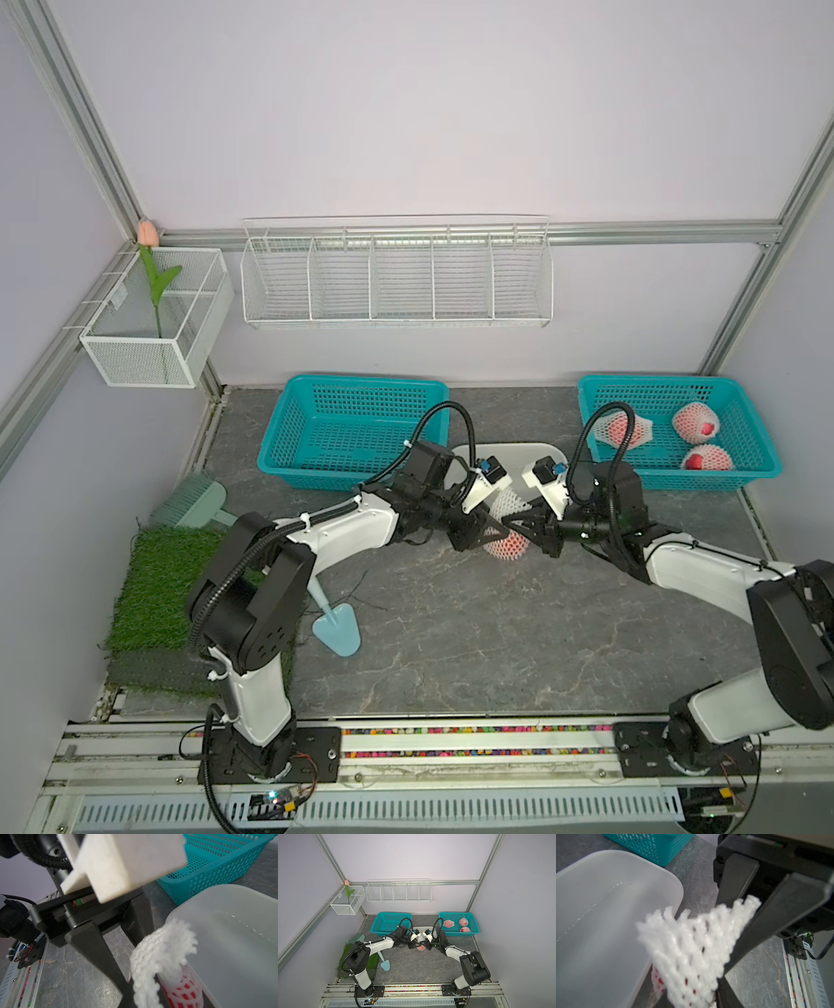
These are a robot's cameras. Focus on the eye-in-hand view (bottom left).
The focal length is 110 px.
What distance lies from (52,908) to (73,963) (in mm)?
269

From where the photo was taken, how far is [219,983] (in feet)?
0.577

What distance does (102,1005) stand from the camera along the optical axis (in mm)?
223

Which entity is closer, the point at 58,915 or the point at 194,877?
the point at 58,915

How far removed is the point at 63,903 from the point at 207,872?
207 millimetres

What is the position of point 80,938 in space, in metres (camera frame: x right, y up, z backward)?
(-0.040, -0.011, -0.081)

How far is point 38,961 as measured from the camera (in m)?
0.359

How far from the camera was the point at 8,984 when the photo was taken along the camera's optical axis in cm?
34.6

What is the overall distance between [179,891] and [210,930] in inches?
3.77

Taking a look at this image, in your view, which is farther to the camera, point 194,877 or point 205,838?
point 205,838

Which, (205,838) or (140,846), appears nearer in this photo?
(140,846)

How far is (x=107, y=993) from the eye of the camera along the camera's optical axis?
0.234 metres

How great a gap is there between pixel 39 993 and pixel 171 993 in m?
0.357

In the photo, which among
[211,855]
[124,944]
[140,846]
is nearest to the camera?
[140,846]

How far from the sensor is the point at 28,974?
34.3cm

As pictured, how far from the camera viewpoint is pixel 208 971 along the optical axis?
0.189 metres

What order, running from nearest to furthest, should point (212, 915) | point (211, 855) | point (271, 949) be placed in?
1. point (271, 949)
2. point (212, 915)
3. point (211, 855)

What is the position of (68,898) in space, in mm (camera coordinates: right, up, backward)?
(-53, 16, -88)

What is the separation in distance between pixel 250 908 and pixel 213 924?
60 millimetres

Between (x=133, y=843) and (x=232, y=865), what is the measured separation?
0.896 feet

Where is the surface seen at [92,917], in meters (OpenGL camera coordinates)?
(-0.035, 0.003, -0.088)

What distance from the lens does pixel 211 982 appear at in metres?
0.180

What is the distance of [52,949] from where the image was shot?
14.43 inches
